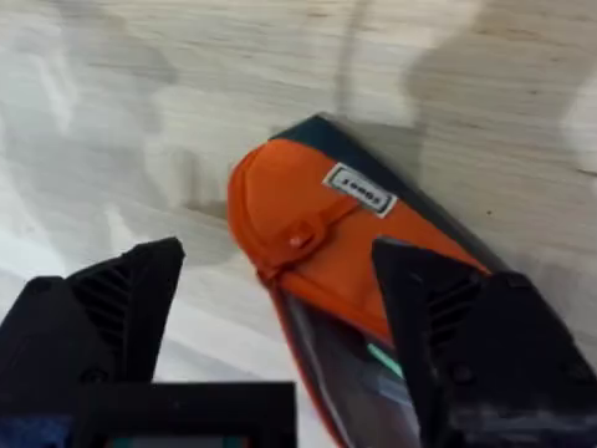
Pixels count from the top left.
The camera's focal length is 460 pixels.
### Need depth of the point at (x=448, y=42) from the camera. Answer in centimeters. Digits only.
23.8

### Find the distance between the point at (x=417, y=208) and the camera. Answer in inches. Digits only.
10.5

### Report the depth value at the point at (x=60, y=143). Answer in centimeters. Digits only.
36.5

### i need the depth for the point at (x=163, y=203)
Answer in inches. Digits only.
13.8

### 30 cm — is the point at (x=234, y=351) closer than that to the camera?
no

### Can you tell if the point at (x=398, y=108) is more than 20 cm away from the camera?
yes

